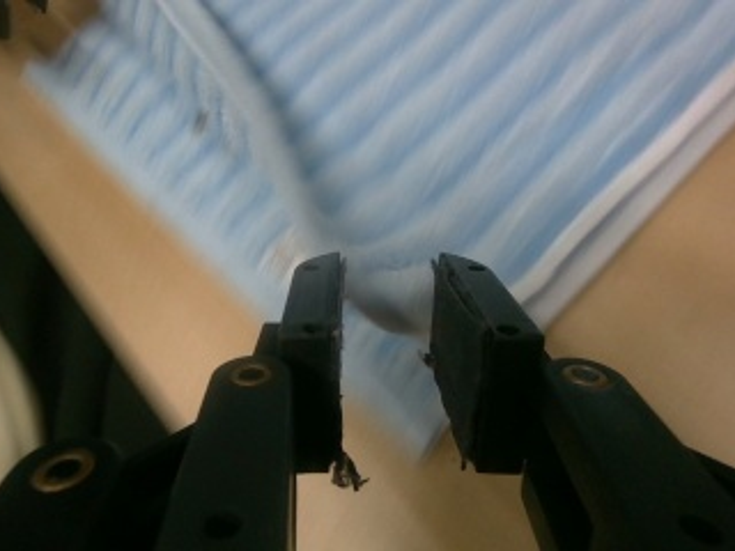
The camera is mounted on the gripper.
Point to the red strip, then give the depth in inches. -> I can't spot any red strip.
